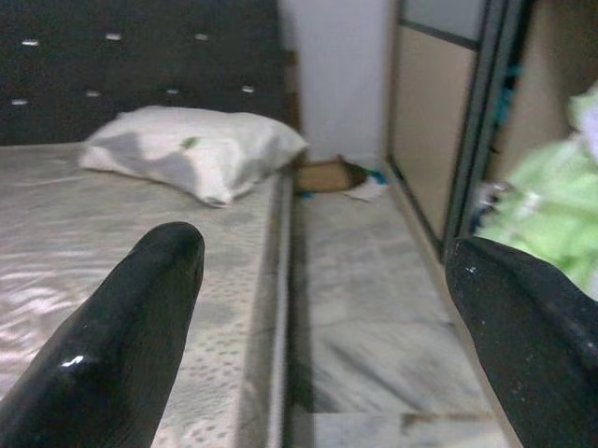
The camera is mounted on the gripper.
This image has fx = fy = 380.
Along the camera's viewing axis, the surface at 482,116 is 95.3 centimetres out.
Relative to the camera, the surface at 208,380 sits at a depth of 52.1 centimetres.
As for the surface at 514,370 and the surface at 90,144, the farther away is the surface at 90,144.
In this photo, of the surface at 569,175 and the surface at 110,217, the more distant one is the surface at 110,217.
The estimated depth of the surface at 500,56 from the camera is 88.5 centimetres.
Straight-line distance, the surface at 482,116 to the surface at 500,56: 13.9 centimetres.
